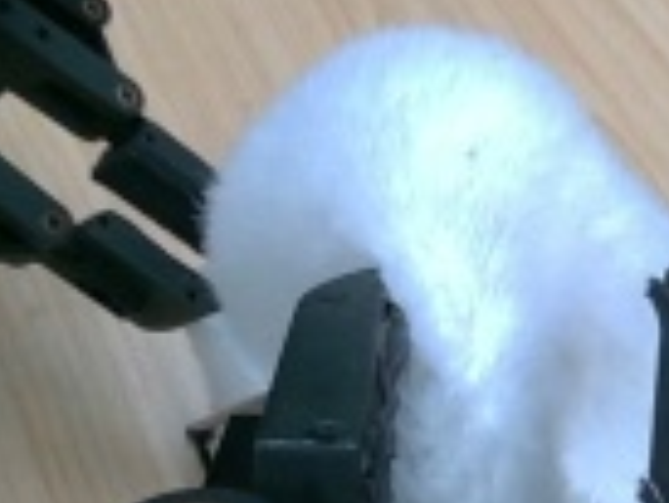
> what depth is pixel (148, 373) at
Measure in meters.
About 0.339 meters
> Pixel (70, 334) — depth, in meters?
About 0.347 meters
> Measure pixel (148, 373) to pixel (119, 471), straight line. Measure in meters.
About 0.034 meters
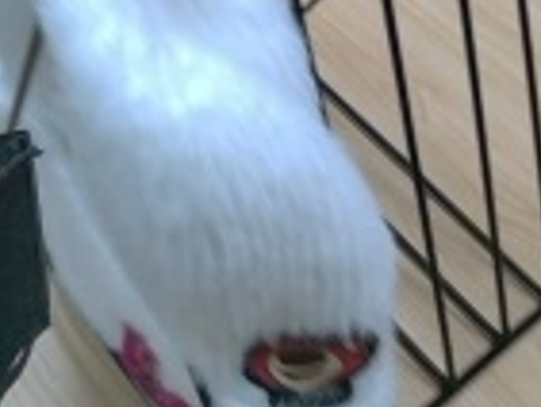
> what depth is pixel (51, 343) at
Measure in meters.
About 0.337 meters
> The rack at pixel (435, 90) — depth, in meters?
About 0.423 meters
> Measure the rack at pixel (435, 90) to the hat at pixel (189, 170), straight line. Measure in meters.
About 0.277 meters
